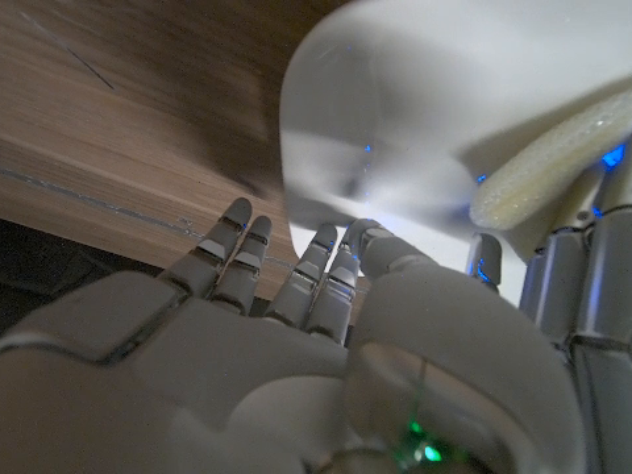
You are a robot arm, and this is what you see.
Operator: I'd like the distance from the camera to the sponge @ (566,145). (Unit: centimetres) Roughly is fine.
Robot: 9
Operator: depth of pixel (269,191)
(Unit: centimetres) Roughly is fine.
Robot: 19
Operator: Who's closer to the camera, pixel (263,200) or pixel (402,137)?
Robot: pixel (402,137)
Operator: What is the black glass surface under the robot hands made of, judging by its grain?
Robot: It isn't black glass; it looks like brown wood.
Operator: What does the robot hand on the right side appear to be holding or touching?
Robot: It appears to be holding a pale yellowish, spongy-looking item.
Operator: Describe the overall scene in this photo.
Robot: Grey robotic hands with jointed fingers reach over a brown wooden surface. A smooth white object with rounded corners lies on the surface, and a pale yellowish, textured item is at the right. Small blue and green glints of light show on the hands and nearby.
